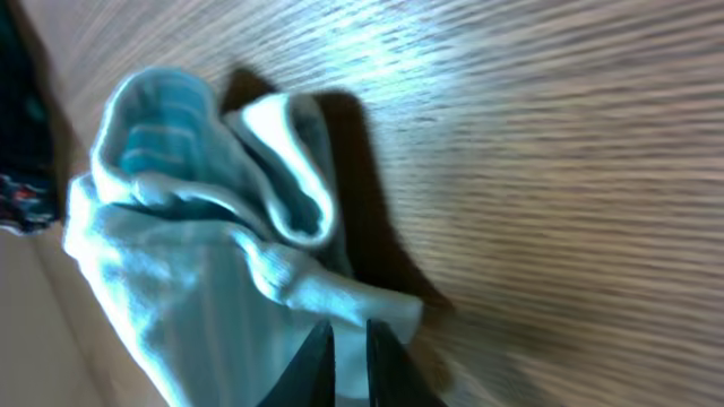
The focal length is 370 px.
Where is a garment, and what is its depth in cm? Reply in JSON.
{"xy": [205, 227], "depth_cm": 9.8}
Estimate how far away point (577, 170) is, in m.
0.068
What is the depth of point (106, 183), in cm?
10.0
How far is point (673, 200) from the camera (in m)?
0.060
